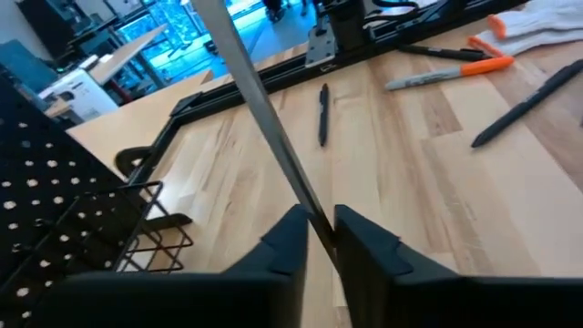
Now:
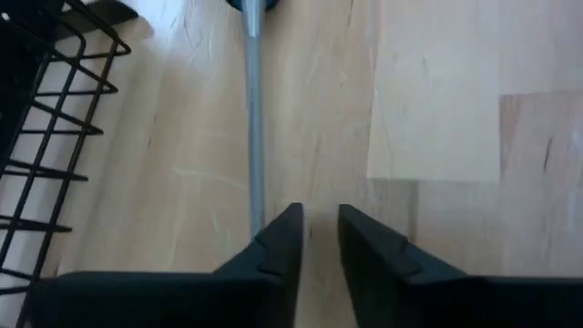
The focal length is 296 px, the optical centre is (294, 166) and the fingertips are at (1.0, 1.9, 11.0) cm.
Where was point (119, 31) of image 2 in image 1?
[185, 230]
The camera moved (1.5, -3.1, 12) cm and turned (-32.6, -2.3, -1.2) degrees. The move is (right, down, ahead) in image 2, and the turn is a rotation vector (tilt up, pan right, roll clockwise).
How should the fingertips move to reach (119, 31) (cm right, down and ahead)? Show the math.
Match in image 1: (185, 230)
Lens distortion: small
With the camera's turn undone = (185, 230) rotated by (32.6, 2.3, 1.2) degrees = (195, 54)
Shift in x = 195 - 119 = 76 px
Pixels from centre = 195 - 294 = -99 px
Depth = (focal length × move right - pixels from centre × move ahead) / shift = (296 × 1.5 - (-99) × 12) / 76 = (444 - (-1188)) / 76 = 1632 / 76 = 21.5 cm
Right of the camera ≈ -12.9 cm
Down from the camera ≈ -9.9 cm
Offset = (right, down, depth) - fingertips = (-12.9, -9.9, 21.5) - (1.0, 1.9, 11.0) = (-13.9, -11.8, 10.5) cm
Is that point where the fingertips would close? no
